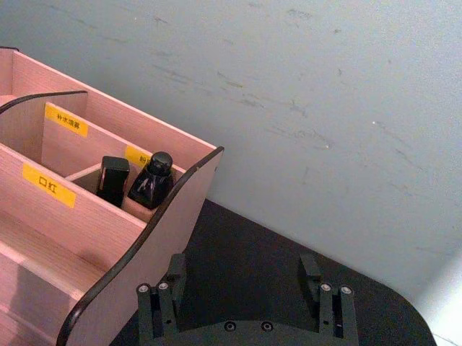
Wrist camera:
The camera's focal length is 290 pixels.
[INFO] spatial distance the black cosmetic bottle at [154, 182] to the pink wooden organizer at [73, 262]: 0.093 metres
